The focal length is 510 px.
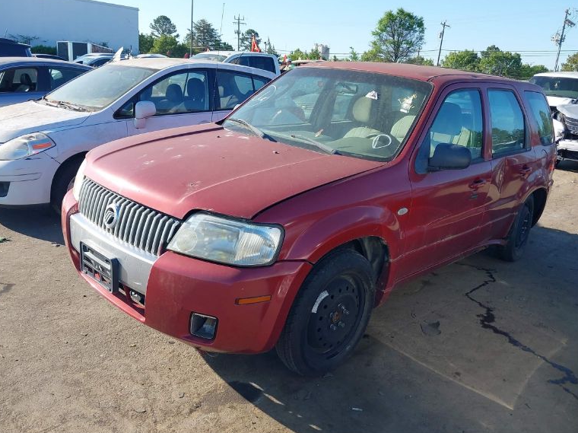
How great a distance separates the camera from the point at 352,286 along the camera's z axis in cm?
313

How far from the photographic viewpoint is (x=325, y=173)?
3.02m

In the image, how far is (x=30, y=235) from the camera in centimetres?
506

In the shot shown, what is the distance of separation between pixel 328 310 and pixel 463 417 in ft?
3.12

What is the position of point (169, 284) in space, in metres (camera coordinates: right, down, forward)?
(-0.59, 0.34, 2.56)

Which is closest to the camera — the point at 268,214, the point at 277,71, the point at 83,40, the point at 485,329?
the point at 268,214

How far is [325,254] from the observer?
281 centimetres

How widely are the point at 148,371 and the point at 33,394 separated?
24.3 inches

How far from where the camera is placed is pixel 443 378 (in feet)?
10.6

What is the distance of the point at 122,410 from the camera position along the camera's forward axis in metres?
2.74

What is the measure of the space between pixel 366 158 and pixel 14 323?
2610mm

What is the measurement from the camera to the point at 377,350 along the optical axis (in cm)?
349

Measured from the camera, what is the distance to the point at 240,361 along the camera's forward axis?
327 cm

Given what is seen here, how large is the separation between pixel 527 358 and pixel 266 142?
235cm

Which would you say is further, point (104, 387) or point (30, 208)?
point (30, 208)

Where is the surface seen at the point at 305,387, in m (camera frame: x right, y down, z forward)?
(0.10, 1.01, 3.05)

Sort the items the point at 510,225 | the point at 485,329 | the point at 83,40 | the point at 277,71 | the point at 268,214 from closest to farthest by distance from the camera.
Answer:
the point at 268,214 < the point at 485,329 < the point at 510,225 < the point at 277,71 < the point at 83,40

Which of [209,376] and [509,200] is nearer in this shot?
[209,376]

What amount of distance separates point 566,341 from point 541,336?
0.18 m

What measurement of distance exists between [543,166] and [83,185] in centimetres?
425

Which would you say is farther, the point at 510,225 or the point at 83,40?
the point at 83,40

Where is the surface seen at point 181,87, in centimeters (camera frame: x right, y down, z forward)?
(-130, -156, 615)

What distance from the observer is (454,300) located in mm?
4355
